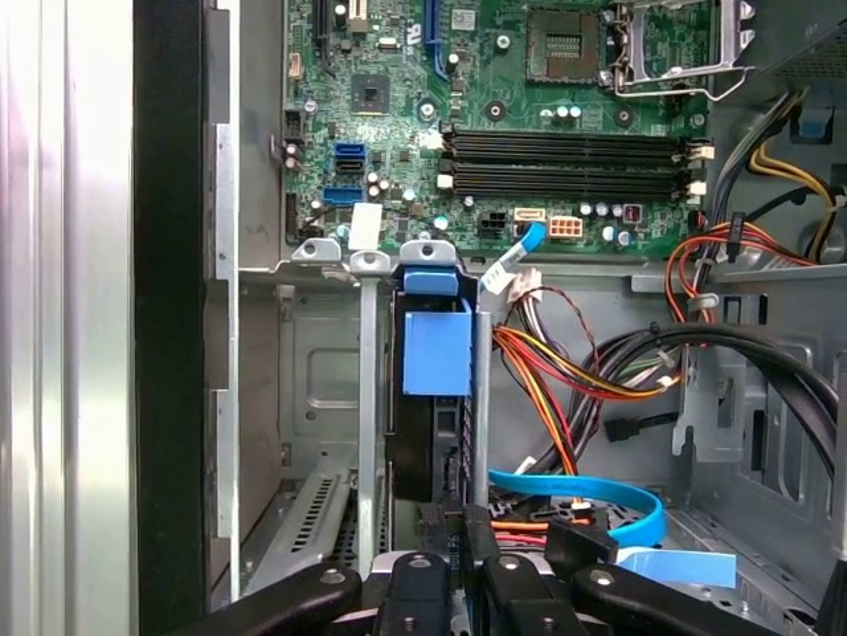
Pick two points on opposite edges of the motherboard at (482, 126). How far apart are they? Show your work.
Real size ≈ 24.5 cm
Opposite edges: (285, 125), (706, 129)
Apparent size = sqrt((706 - 285)^2 + (129 - 125)^2) = 421 px
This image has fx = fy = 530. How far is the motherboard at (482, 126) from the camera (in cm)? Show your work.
Depth = focal length * real size / apparent size = 530 * 24.5 / 421 = 30.8 cm
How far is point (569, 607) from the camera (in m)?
0.091
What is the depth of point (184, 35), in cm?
14.3
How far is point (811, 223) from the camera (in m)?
0.321
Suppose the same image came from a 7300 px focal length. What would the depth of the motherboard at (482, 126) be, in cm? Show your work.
Depth = focal length * real size / apparent size = 7300 * 24.5 / 421 = 424.8 cm
